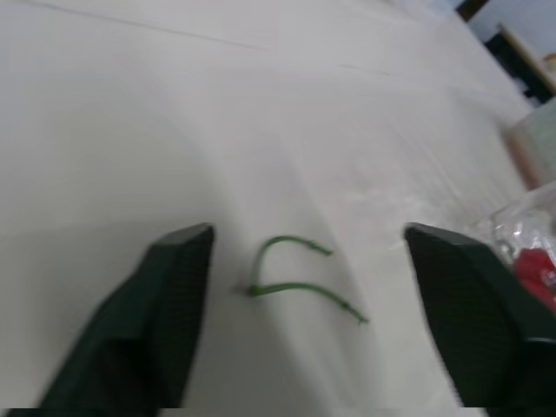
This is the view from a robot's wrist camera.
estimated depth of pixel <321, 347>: 12.0 centimeters.
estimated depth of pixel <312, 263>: 13.6 centimeters.
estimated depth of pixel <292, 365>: 11.0 centimeters.
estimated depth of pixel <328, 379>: 11.5 centimeters.
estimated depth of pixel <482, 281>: 6.5 centimeters.
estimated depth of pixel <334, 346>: 12.3 centimeters.
